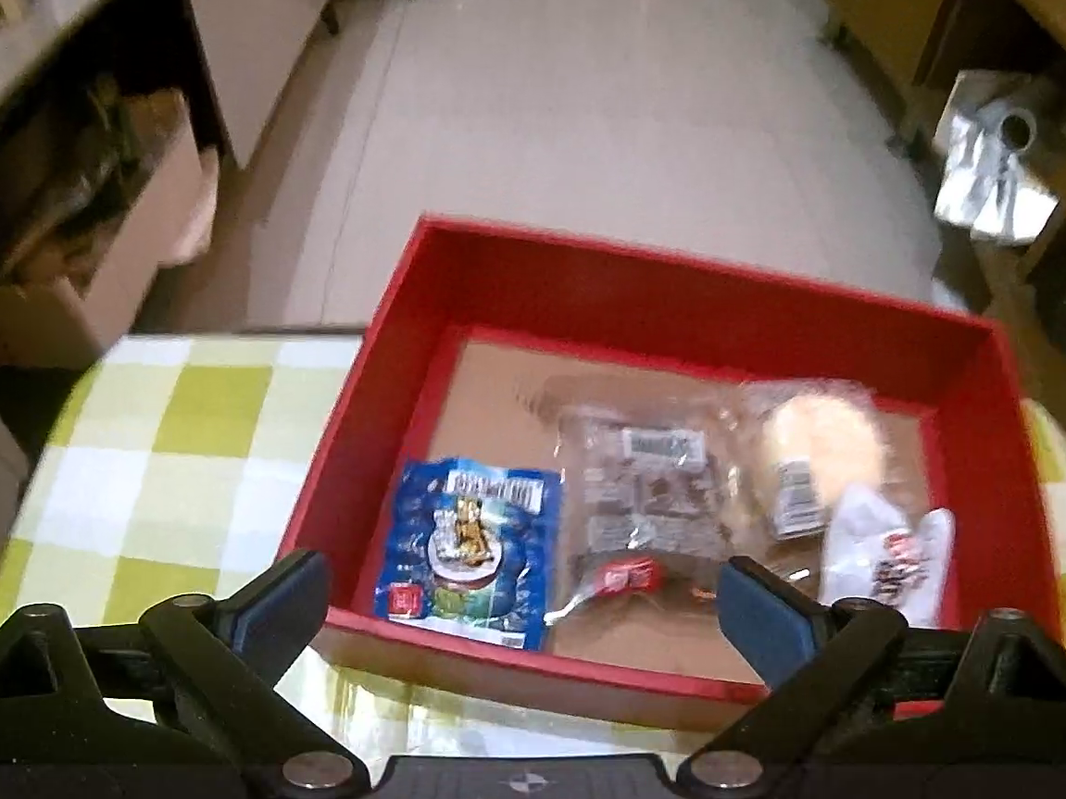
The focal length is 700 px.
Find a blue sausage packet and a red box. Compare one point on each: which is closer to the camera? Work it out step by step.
Blue sausage packet: pixel (469, 555), depth ≈ 26.5 cm
Red box: pixel (463, 282), depth ≈ 32.8 cm
Compare the depths: 26.5 < 32.8
Closer to the camera: blue sausage packet
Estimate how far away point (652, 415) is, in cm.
32.2
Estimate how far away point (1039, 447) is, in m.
0.32
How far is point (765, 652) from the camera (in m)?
0.11
